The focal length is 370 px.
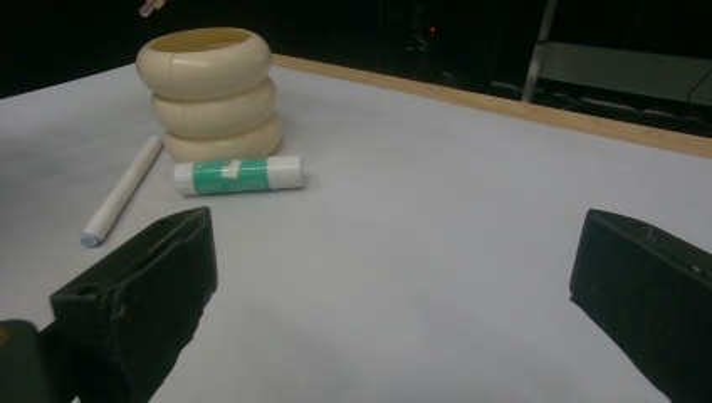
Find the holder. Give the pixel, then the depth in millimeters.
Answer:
(210, 93), 266 millimeters

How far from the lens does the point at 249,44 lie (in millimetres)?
278

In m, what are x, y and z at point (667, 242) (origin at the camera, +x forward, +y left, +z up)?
(0.071, -0.062, -0.008)

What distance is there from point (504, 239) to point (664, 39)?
1.679 m

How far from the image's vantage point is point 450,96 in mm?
486

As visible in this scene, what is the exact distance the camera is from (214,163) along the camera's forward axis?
0.281 metres

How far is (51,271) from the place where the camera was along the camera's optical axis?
0.229 meters

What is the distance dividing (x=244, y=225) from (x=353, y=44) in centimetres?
149.9

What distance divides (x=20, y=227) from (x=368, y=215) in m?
0.253

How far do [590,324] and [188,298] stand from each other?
0.199 metres

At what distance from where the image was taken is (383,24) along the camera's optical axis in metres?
1.530

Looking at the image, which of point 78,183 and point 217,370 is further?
point 78,183

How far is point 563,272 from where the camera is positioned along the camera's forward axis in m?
0.217

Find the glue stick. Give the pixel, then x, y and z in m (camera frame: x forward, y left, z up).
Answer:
(235,175), at (0.276, 0.091, 0.019)

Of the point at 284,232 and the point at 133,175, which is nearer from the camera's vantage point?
the point at 284,232

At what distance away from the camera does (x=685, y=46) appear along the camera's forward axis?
1.349 meters

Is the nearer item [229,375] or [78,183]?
[229,375]

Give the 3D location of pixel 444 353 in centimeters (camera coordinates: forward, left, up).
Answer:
(18.0, -4.4, -7.5)

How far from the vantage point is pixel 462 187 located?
11.36 inches
